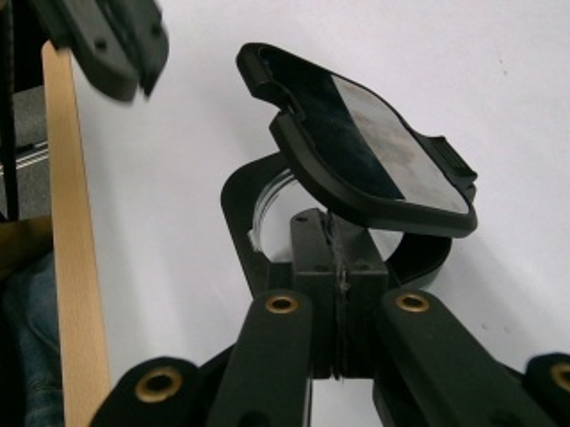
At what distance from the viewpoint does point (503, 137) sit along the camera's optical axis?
25.2cm

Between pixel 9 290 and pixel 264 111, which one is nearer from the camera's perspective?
pixel 264 111

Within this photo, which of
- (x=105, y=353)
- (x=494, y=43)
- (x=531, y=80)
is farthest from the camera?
(x=494, y=43)

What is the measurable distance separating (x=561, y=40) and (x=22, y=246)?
0.489 metres

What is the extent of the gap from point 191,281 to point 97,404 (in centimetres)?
8.0

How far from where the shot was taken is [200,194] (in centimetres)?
26.3

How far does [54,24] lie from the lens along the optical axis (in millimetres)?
107

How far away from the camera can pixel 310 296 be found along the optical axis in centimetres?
7.7

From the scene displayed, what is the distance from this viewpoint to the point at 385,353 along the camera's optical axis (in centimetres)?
6.9

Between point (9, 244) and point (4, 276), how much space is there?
2.9 cm

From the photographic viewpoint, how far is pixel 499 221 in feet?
0.724

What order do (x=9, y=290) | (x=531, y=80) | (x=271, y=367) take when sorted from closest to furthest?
(x=271, y=367) → (x=531, y=80) → (x=9, y=290)

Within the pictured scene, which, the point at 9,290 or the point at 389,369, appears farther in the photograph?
the point at 9,290

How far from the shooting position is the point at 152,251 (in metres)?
0.244

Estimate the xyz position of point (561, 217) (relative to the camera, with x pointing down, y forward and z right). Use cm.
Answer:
(0.3, 21.7, 15.8)

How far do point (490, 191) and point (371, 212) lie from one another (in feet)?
0.606

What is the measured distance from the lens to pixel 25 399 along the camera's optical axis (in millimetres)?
266

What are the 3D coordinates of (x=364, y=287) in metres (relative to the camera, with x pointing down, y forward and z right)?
(0.014, 0.074, 0.015)

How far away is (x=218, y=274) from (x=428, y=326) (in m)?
0.179

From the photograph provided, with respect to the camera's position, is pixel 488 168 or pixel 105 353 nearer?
pixel 105 353

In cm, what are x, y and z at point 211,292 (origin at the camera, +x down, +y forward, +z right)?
(4.6, 22.3, -4.2)

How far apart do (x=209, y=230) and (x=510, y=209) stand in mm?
182

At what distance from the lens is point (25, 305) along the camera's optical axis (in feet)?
1.060
